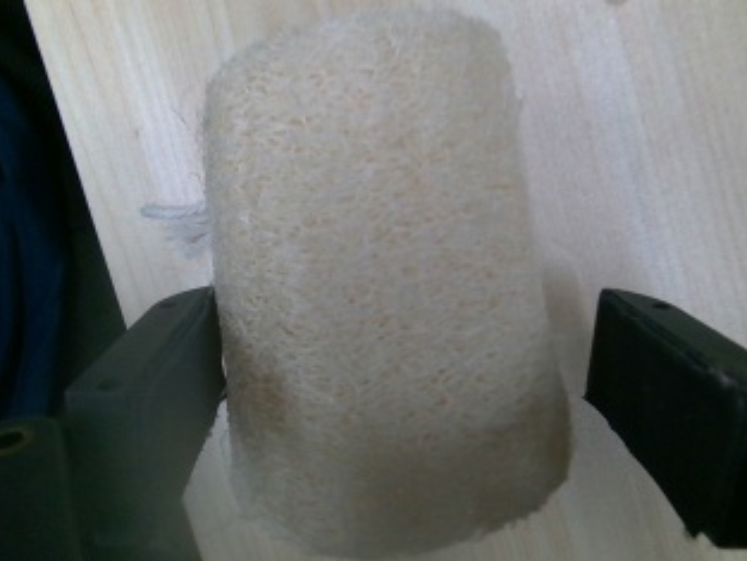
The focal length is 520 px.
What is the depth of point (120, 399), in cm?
6.4
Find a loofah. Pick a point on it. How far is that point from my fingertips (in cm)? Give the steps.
Where the fingertips would meet: pixel (400, 316), depth ≈ 11.2 cm
Loofah: pixel (380, 297), depth ≈ 7.1 cm
Forward = object depth - fingertip depth = 7.1 - 11.2 = -4.1 cm
Right of the fingertips ≈ -0.6 cm
Down from the fingertips ≈ -0.5 cm
Distance = sqrt(forward^2 + right^2 + down^2) = sqrt((-4.1)^2 + (-0.6)^2 + (-0.5)^2) = 4.2 cm
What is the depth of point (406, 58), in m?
0.068
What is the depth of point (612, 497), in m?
0.128
